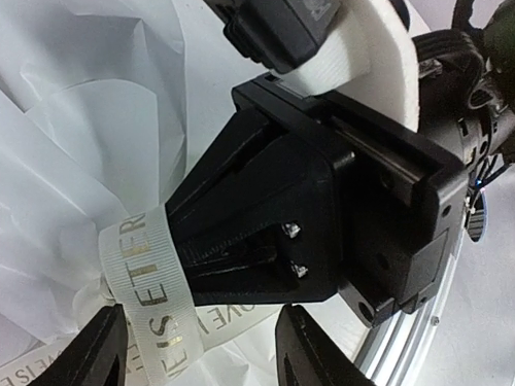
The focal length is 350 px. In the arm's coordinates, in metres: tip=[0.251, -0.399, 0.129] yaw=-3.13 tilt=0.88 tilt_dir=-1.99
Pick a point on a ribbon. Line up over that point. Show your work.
Ribbon: pixel (149, 281)
Spot straight below the gripper: (193, 315)
Offset right in the picture ≈ -0.015 m
Offset up in the picture ≈ 0.011 m
Picture right, in the arm's axes = (cos(yaw), sin(yaw)) = (cos(-3.13), sin(-3.13)) = (-1.000, -0.012)
Picture up, in the arm's axes = (-sin(yaw), cos(yaw)) = (0.012, -1.000)
Move = offset right × picture right + offset up × picture up = -0.015 × (-1.000, -0.012) + 0.011 × (0.012, -1.000) = (0.015, -0.011) m
New position = tip + move = (0.251, -0.399) + (0.015, -0.011) = (0.266, -0.410) m
Length of the move = √(0.015² + (-0.011)²) = 0.019 m
Lined up before moving (within 0.02 m)? 0.019 < 0.02, so yes
